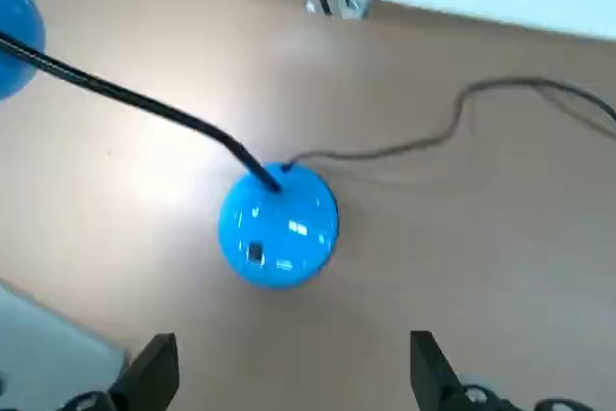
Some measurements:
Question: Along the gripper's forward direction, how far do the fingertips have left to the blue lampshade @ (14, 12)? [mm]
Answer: Approx. 95 mm

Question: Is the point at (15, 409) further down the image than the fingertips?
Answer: Yes

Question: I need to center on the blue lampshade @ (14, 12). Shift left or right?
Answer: Left

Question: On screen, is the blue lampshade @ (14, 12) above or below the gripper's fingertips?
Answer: Above

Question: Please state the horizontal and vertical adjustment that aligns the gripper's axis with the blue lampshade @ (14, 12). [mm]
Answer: 172 mm left, then 153 mm up

